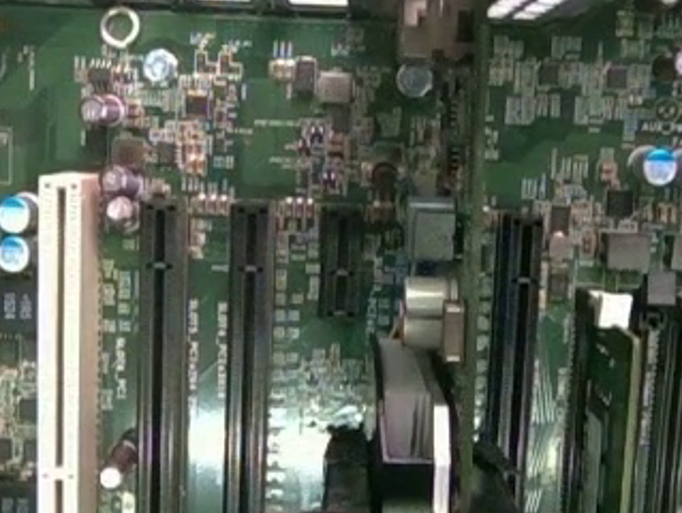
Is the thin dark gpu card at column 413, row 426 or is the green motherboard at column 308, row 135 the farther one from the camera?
The green motherboard.

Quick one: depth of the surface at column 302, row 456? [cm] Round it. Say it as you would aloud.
Twenty centimetres.

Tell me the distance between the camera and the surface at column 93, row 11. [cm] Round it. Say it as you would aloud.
Nineteen centimetres.

